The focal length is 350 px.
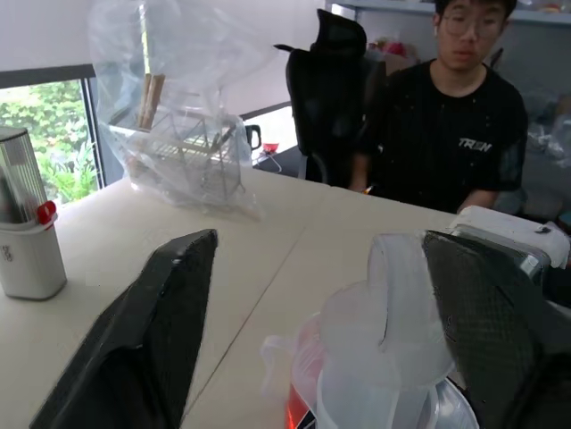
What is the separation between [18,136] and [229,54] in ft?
0.888

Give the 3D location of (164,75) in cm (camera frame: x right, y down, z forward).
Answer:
(-16.4, -19.0, 47.3)

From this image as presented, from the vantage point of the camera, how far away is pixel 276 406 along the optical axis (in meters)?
0.317

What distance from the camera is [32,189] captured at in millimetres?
361

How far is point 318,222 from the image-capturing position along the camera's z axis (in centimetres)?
61.9

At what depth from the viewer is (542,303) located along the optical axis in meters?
0.064

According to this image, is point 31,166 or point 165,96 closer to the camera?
point 31,166

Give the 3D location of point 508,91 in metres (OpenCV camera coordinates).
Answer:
(0.555, -0.311, 0.873)

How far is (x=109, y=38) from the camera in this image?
46.3 cm

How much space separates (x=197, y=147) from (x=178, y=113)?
0.171ft

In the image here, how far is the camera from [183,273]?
7.6 centimetres

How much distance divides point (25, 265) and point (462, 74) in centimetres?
95.4

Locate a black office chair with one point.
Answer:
[326,79]

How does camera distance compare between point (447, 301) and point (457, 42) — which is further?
point (457, 42)

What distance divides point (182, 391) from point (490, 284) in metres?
0.067

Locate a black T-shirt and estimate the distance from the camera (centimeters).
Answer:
[447,135], 89.3 centimeters

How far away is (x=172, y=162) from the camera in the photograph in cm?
53.1

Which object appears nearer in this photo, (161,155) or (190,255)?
(190,255)

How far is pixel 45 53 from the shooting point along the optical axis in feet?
2.325

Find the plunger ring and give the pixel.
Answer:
(397, 295)
